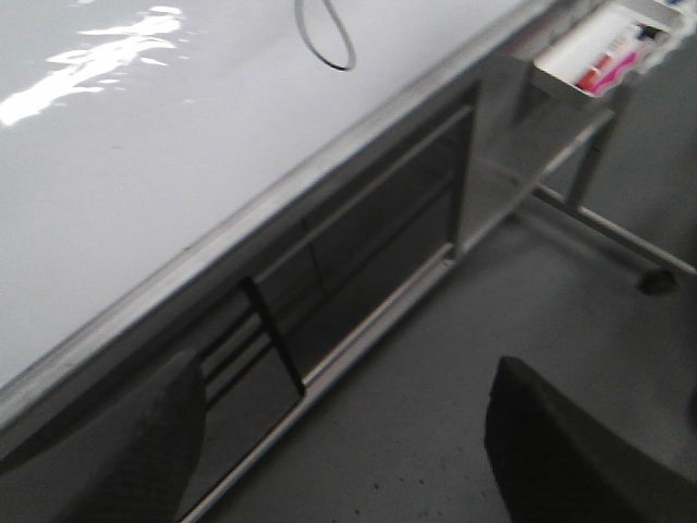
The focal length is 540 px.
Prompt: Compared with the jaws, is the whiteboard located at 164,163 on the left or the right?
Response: left

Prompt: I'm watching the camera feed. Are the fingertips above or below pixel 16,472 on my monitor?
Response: above

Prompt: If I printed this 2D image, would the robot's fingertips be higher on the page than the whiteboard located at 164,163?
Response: no

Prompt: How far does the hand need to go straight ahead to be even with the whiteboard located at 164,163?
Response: 22.5 cm

